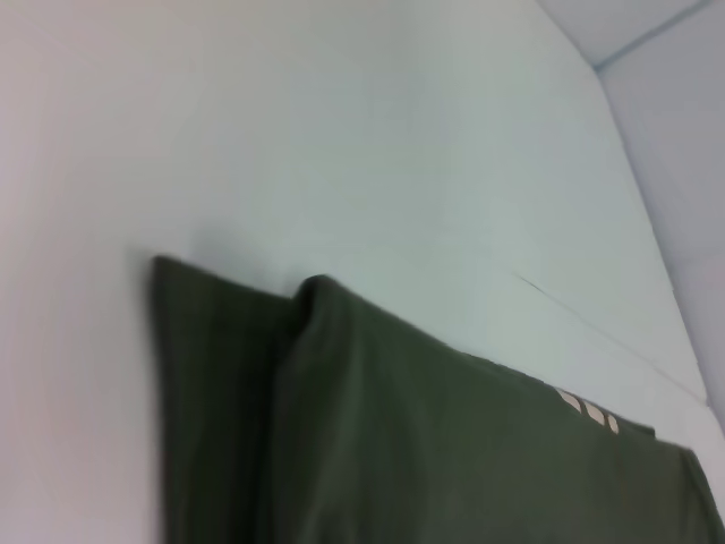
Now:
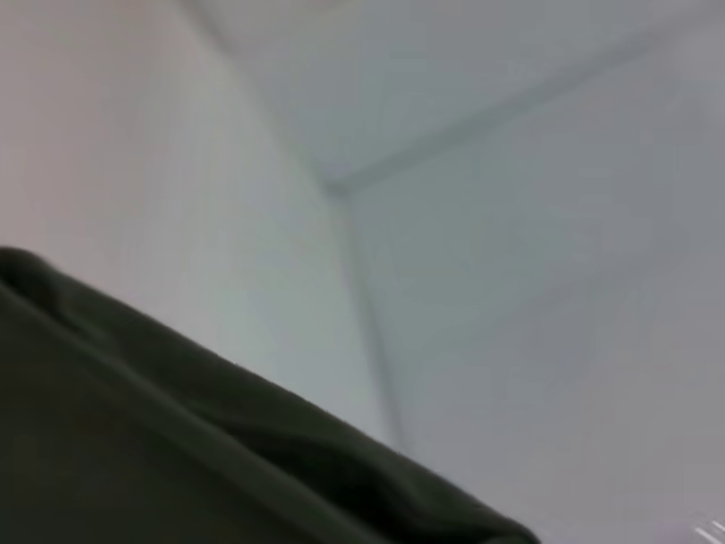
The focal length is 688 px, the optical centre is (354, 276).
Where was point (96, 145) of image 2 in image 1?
[376, 25]
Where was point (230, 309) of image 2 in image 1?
[505, 194]
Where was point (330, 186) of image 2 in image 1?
[593, 62]
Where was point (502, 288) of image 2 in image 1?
out of view
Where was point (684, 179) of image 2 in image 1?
out of view
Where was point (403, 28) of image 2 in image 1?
out of view
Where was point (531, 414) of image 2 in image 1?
out of view
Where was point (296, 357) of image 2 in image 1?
[570, 246]
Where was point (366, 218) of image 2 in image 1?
[636, 95]
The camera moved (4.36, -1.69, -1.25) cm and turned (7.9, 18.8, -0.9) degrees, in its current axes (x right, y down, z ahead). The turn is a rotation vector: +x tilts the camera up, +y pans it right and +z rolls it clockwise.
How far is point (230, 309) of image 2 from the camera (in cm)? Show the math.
Match in image 1: (505, 194)
Lens distortion: small
Without the rotation = (505, 194) rotated by (-7.9, -18.8, 0.9) degrees = (276, 291)
Parallax in x = 276 - 230 = 46 px
Pixels from centre = 276 - 354 = -78 px
Depth = (focal length * move right - pixels from centre * move ahead) / parallax = (688 * 4.36 - (-78) * (-1.25)) / 46 = (2999.68 - 97.5) / 46 = 2902.18 / 46 = 63.1 cm
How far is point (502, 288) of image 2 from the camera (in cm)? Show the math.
Match in image 1: out of view, so can't triangulate
Estimated depth: about 105.9 cm
